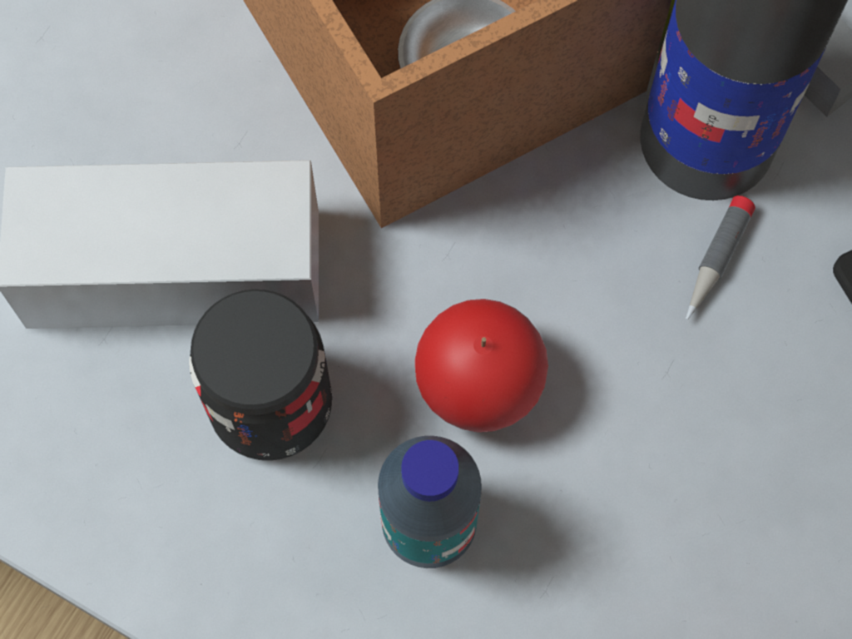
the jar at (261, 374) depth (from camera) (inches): 34.3
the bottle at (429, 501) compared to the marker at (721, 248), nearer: bottle
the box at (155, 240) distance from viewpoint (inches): 36.7
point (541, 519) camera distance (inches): 37.4
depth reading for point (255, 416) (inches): 34.7
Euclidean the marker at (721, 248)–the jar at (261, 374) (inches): 12.2
